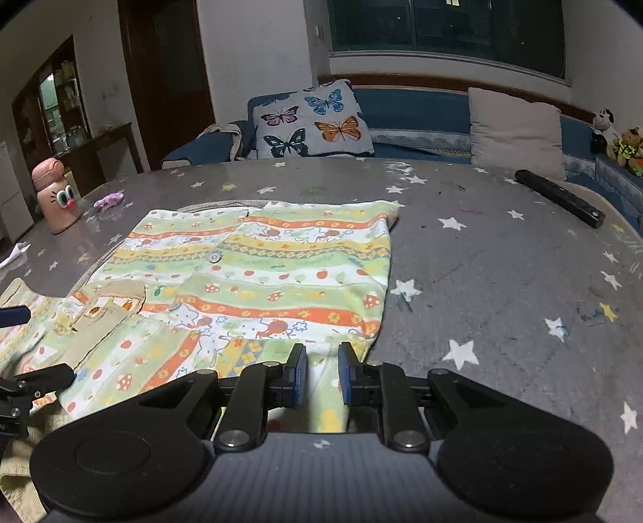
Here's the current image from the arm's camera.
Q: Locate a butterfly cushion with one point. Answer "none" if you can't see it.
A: [317, 120]
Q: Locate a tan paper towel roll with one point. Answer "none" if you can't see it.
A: none
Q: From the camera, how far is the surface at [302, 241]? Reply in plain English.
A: The camera is 11.2 in from the surface at [302, 241].
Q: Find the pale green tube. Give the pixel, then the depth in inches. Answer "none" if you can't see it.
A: none
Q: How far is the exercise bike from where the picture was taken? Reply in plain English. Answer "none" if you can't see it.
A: none
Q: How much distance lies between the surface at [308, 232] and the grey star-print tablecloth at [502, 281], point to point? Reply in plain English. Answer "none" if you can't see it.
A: Best guess: 7.3 in.
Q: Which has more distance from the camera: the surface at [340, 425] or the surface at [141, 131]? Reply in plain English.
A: I think the surface at [141, 131].
